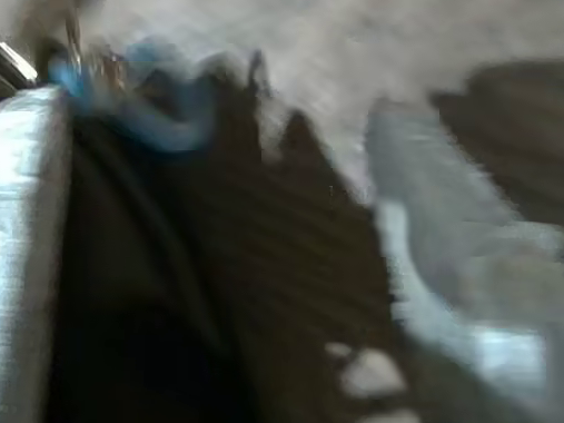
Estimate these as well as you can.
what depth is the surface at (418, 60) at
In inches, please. 11.4 inches
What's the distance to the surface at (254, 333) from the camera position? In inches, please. 11.7 inches
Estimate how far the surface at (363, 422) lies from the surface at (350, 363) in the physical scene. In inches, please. 1.0 inches
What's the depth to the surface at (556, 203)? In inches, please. 11.4 inches
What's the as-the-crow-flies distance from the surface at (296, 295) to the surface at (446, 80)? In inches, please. 4.1 inches
